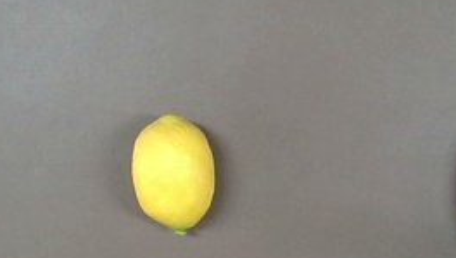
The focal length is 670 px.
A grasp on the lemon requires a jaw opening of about 6.0 cm.
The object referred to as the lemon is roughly 8.6 cm long.
